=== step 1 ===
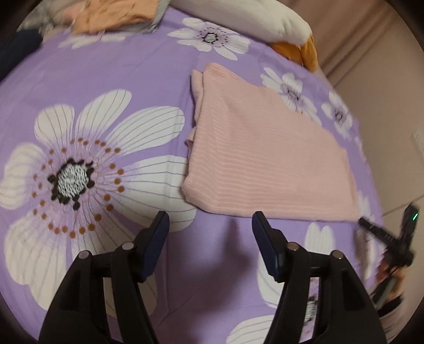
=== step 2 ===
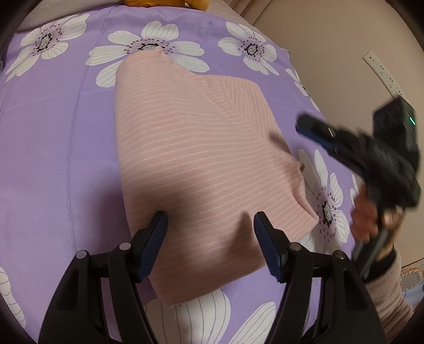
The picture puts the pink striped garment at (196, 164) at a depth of 12.3 centimetres.
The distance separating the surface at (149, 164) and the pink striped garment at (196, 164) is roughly 3.6 centimetres.
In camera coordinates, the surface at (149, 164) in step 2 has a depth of 11.1 centimetres.
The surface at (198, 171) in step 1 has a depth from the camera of 15.6 centimetres.
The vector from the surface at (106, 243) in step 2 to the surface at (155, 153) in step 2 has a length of 8.5 centimetres.
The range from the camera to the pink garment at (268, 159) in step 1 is 20.5 centimetres.
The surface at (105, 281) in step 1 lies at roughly 8.1 centimetres from the camera.
